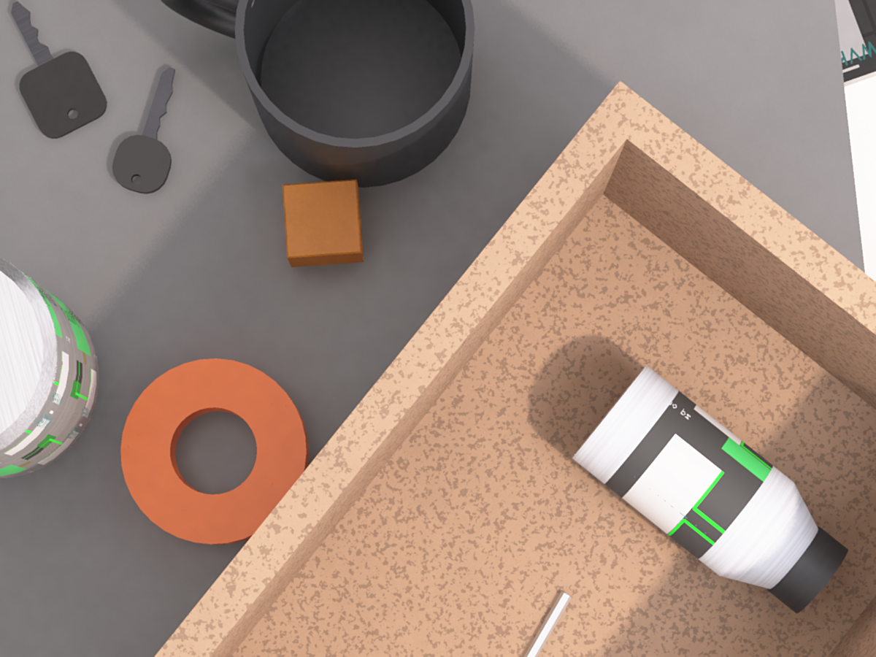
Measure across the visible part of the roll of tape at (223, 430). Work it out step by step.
Real size ≈ 6.8 cm
Edge pixels: (151, 520), (268, 376)
Apparent size = sqrt((268 - 151)^2 + (520 - 376)^2) = 186 px
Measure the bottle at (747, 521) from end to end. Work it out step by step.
Real size ≈ 9.9 cm
Edge pixels: (609, 411), (826, 584)
Apparent size = sqrt((826 - 609)^2 + (584 - 411)^2) = 278 px
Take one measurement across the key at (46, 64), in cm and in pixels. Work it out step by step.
Real size ≈ 2.2 cm
Edge pixels: (20, 78), (73, 51)
Apparent size = sqrt((73 - 20)^2 + (78 - 51)^2) = 59 px
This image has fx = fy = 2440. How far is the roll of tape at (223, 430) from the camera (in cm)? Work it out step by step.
Depth = focal length * real size / apparent size = 2440 * 6.8 / 186 = 89.2 cm
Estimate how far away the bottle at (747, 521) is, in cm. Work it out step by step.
Depth = focal length * real size / apparent size = 2440 * 9.9 / 278 = 86.9 cm
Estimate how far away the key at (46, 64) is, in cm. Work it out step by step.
Depth = focal length * real size / apparent size = 2440 * 2.2 / 59 = 91.0 cm
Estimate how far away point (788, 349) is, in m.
0.92
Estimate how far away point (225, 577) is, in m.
0.79
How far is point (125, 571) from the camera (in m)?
0.91
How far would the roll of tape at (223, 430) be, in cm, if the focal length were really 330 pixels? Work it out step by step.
Depth = focal length * real size / apparent size = 330 * 6.8 / 186 = 12.1 cm
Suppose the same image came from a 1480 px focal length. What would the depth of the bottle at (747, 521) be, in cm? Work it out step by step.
Depth = focal length * real size / apparent size = 1480 * 9.9 / 278 = 52.7 cm
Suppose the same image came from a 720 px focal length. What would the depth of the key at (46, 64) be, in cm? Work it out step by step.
Depth = focal length * real size / apparent size = 720 * 2.2 / 59 = 26.8 cm
